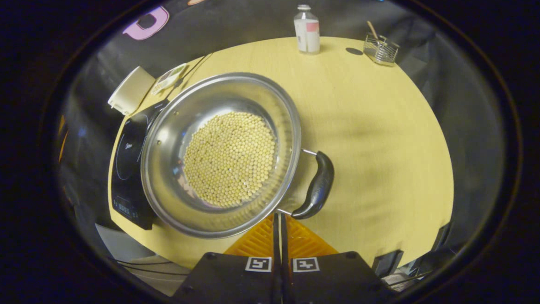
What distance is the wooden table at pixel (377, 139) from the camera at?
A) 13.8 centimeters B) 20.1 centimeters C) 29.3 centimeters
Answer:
B
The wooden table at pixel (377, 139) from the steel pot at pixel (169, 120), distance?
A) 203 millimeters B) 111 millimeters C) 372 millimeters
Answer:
C
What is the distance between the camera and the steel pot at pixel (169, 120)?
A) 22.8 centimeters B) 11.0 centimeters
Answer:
A
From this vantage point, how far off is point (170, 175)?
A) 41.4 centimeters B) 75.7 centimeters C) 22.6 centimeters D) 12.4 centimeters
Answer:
C
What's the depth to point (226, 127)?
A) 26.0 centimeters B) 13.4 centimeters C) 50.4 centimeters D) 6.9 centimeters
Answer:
A
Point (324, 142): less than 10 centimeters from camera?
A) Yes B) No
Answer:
B
